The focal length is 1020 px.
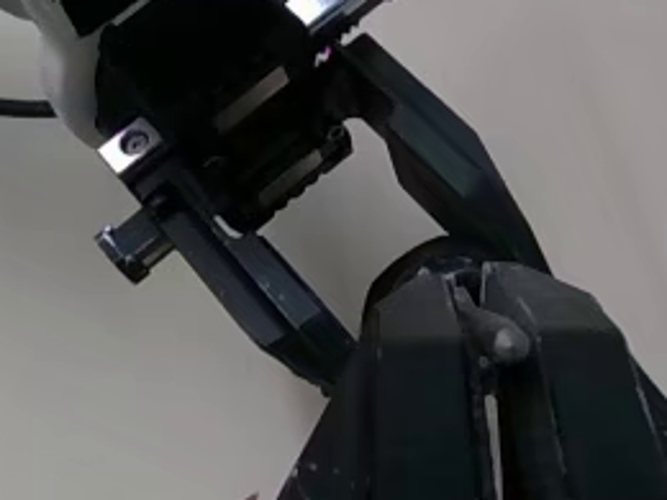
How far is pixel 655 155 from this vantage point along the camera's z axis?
38.0 cm

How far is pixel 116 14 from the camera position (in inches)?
8.60

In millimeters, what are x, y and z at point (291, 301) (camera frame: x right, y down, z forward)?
(-8, 10, 212)

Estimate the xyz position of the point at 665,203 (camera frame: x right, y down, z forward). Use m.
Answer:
(0.124, -0.017, 0.371)

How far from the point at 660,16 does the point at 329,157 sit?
0.212 meters

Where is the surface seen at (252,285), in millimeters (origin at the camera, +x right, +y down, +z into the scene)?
(-17, 7, 217)

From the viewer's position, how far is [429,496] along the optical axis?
0.212ft

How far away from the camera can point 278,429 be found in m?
0.351

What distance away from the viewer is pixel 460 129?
0.221 meters

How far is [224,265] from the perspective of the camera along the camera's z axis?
221 millimetres

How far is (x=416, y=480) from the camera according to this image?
0.066 m

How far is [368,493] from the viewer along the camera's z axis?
0.067 metres

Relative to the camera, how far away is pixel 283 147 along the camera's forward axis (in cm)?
24.9
